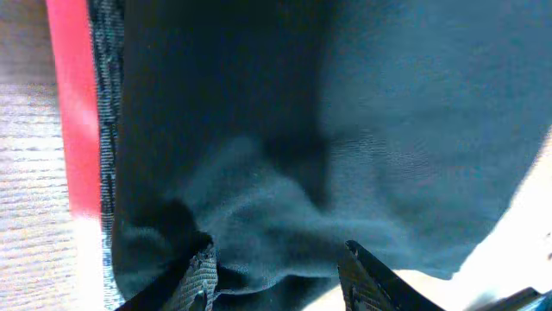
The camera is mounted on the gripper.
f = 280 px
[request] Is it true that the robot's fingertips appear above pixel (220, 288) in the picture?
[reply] Yes.
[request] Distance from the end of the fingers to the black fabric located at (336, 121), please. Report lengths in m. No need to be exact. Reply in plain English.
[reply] Measured at the fingertips, my distance to the black fabric located at (336, 121) is 0.07 meters.
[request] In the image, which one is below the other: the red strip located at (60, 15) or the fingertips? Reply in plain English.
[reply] In the image, the fingertips are below the red strip located at (60, 15).
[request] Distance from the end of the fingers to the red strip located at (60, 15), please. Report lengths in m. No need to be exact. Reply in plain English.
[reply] Measured at the fingertips, my distance to the red strip located at (60, 15) is 0.10 meters.
